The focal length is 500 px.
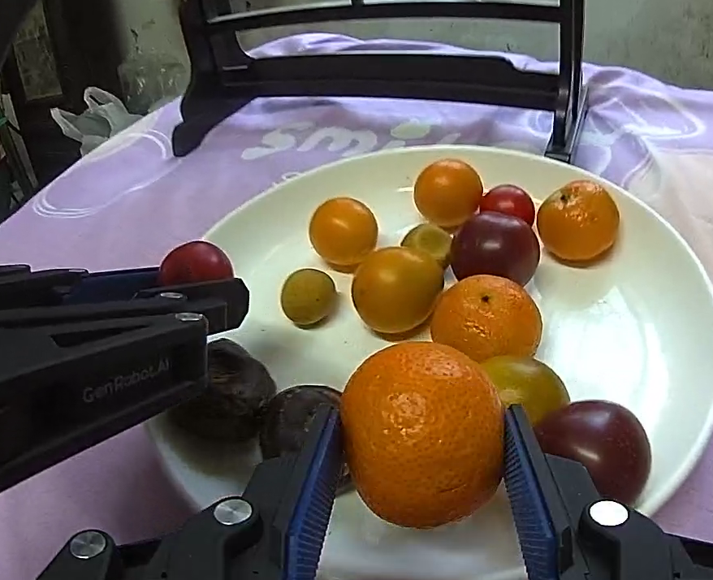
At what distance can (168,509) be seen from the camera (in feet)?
0.606

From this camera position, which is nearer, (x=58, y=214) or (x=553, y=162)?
(x=553, y=162)

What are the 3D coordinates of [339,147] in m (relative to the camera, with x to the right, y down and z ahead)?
(-0.015, -0.110, 0.378)

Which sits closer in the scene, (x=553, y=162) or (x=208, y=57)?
(x=553, y=162)

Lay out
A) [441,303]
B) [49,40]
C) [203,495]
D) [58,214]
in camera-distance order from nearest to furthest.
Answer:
[203,495]
[441,303]
[58,214]
[49,40]

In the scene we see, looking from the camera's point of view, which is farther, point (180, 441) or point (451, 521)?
point (180, 441)

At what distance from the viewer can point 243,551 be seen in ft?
0.240

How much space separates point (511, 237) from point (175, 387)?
0.161 m

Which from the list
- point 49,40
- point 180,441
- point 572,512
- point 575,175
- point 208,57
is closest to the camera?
point 572,512

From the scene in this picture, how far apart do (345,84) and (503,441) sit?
0.371 meters

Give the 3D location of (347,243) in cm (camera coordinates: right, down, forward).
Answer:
(-0.5, -2.4, 25.3)

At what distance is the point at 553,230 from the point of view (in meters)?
0.235

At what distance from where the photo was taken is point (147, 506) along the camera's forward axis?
18.7cm

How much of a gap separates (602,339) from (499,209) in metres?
0.088

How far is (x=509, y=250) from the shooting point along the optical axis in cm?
21.2

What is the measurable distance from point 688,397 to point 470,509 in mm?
108

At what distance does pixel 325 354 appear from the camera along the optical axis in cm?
22.9

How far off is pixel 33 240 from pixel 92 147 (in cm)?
84.8

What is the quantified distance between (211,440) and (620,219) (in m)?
0.222

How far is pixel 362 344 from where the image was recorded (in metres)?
0.229

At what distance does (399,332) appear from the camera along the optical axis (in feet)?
0.747

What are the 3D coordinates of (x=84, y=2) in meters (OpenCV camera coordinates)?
(-0.844, -0.842, 1.152)

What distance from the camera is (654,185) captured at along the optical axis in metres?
0.278
